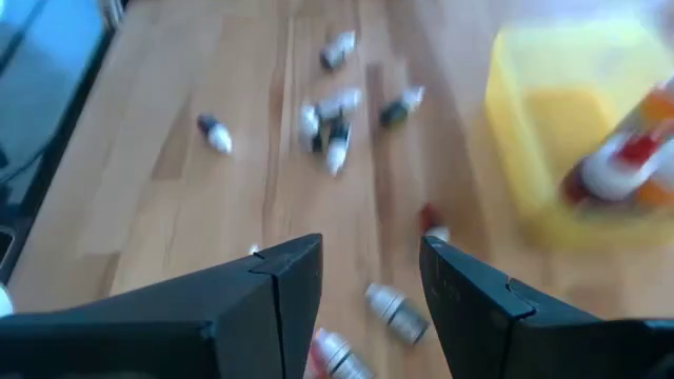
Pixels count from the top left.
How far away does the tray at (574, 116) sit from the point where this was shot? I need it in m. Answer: 0.315 m.
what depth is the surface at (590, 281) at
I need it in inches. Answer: 9.7 in.
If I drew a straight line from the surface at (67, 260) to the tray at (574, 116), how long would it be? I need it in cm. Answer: 47.3 cm.
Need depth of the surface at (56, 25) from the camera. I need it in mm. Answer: 454 mm.
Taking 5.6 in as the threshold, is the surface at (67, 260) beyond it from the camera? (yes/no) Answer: Yes.
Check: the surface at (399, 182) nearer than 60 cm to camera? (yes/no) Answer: Yes.
